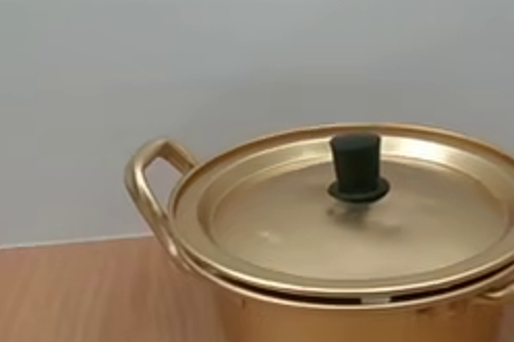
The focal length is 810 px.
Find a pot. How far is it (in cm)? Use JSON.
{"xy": [359, 249], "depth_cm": 31.9}
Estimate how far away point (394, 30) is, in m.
0.454
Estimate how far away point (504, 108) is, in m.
0.484
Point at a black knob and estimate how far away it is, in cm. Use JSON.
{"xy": [355, 152], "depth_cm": 34.1}
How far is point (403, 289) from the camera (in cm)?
29.2
